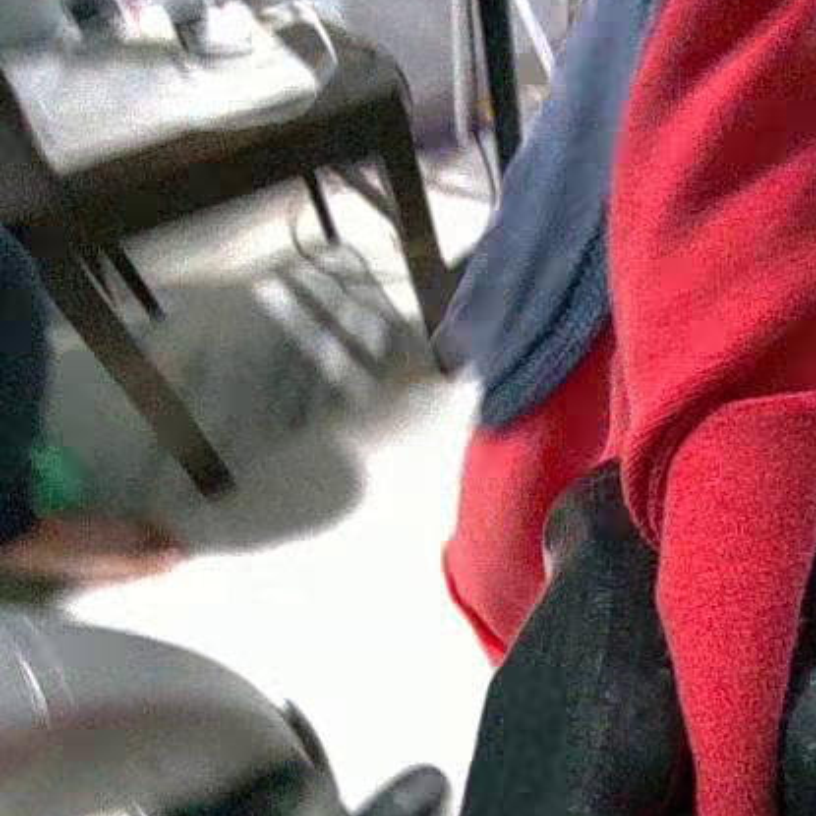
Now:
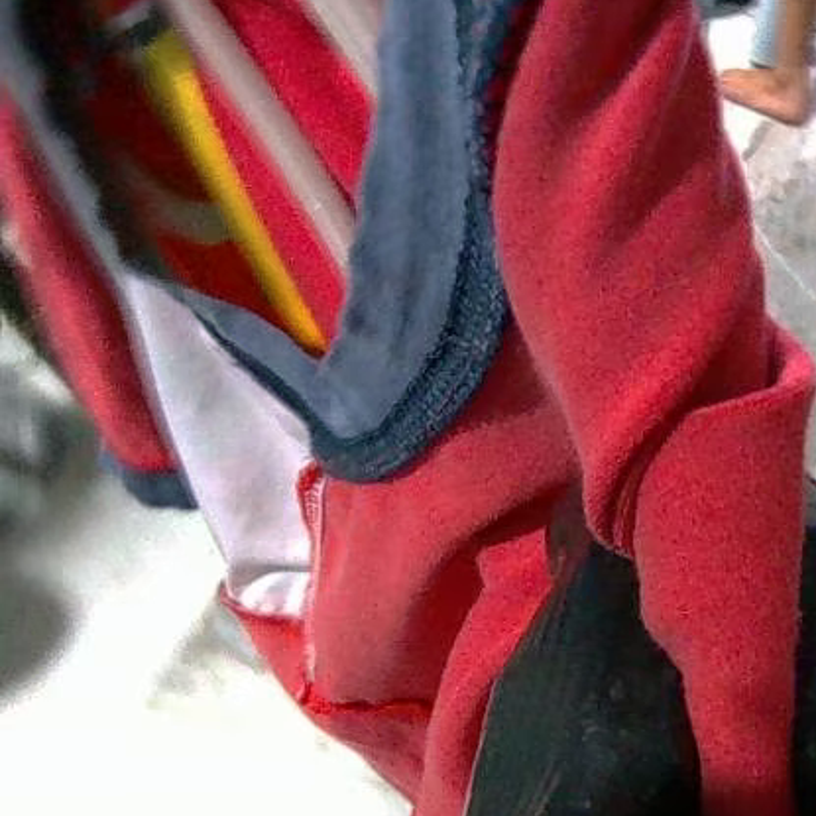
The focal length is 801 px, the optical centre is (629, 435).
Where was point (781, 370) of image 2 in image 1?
on the gripper
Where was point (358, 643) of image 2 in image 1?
hidden
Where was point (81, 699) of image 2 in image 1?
[348, 563]
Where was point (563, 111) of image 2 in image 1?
moved
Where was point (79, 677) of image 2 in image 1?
[352, 545]
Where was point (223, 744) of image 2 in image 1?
[440, 646]
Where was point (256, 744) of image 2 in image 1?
[466, 658]
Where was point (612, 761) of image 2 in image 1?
on the gripper
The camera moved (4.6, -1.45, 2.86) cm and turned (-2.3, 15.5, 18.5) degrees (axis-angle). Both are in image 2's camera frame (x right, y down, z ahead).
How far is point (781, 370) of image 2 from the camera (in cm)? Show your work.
Same point in image 1: it moves with the camera, so can't triangulate
Estimated depth ~ 6.0 cm
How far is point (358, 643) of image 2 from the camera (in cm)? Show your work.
Same point in image 1: hidden, so can't triangulate
Estimated depth ~ 13.9 cm
